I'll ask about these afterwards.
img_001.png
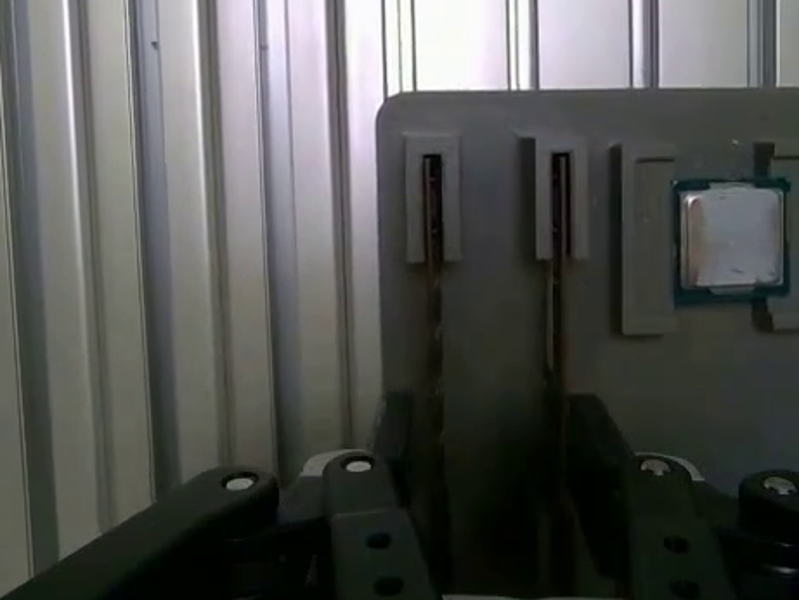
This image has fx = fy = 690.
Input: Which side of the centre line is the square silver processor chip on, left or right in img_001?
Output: Right
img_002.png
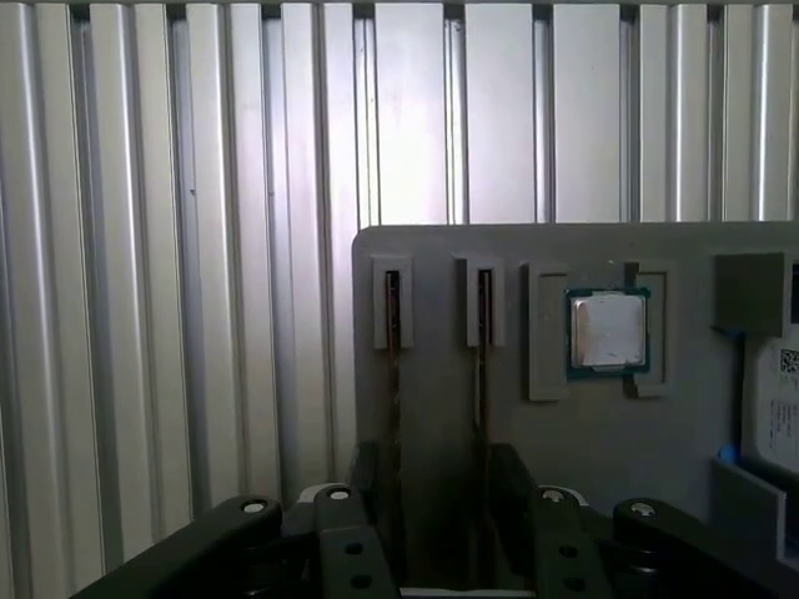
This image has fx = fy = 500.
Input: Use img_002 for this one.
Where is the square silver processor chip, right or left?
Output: Right
